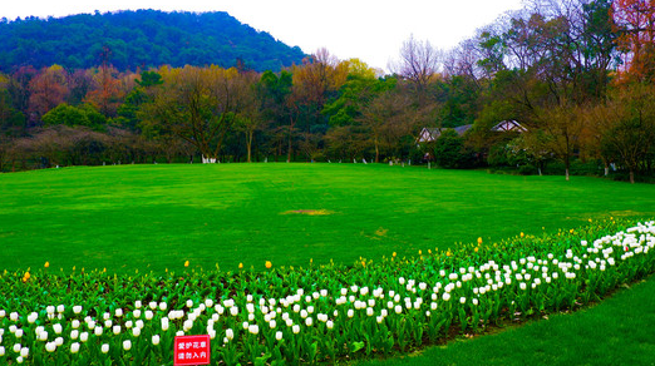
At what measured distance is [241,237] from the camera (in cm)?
1260

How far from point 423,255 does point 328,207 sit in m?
8.64

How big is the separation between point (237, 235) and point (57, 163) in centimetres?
5872

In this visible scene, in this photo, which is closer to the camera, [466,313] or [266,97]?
[466,313]

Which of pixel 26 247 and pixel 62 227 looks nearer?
pixel 26 247

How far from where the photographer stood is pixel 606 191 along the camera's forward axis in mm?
22945

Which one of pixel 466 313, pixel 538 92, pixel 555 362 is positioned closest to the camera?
pixel 555 362

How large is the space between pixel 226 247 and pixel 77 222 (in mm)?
7062

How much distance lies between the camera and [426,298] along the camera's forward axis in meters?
6.46

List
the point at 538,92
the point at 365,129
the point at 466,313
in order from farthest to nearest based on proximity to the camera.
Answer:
the point at 365,129, the point at 538,92, the point at 466,313

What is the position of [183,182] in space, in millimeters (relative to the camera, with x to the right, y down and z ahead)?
(-9563, -37, 31578)

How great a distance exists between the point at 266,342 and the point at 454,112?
70.2 m

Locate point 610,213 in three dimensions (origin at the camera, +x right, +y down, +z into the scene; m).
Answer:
(9.10, 0.99, 15.33)

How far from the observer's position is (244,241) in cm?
1208

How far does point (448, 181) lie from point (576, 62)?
99.5ft

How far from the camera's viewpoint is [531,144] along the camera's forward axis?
38.9 metres

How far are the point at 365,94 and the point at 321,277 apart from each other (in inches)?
2547

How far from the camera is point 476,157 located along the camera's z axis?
166 ft

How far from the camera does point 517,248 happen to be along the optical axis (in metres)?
9.47

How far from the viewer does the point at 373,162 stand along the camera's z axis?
217 feet

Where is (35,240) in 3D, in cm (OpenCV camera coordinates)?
(-775, 152, 1257)

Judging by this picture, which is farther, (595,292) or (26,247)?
(26,247)

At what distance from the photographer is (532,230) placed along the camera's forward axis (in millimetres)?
12691
